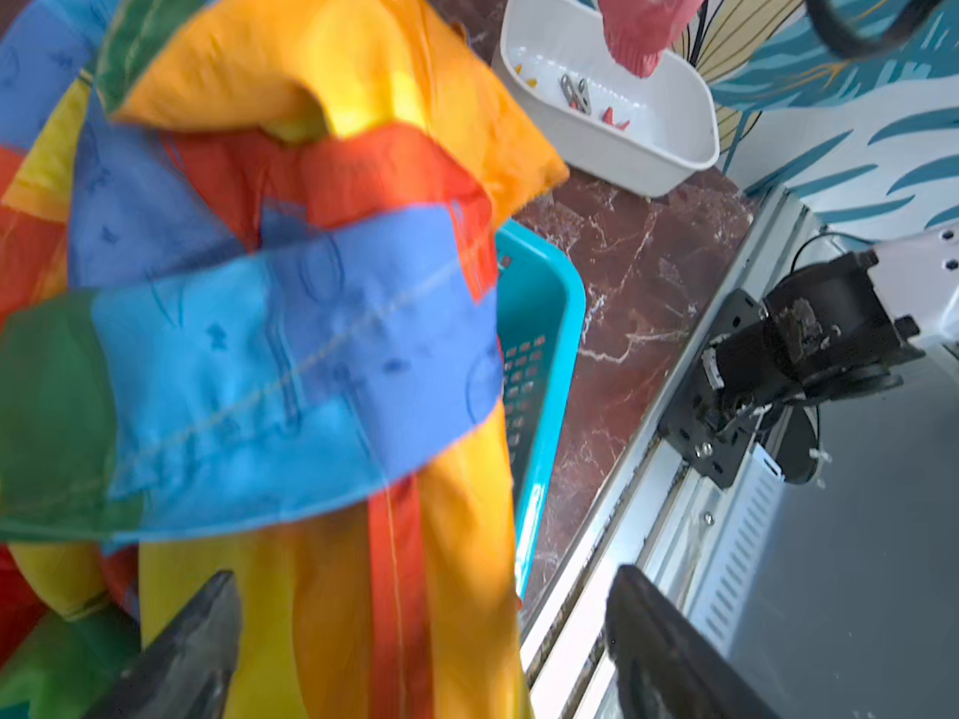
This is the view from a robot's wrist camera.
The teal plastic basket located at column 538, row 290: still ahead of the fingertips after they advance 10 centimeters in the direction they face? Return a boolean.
True

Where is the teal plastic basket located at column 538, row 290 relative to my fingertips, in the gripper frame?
Right 7.4 centimeters, down 5.4 centimeters, forward 23.4 centimeters

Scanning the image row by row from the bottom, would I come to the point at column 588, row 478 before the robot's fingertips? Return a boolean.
False

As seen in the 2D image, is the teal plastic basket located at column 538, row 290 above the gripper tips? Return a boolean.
True

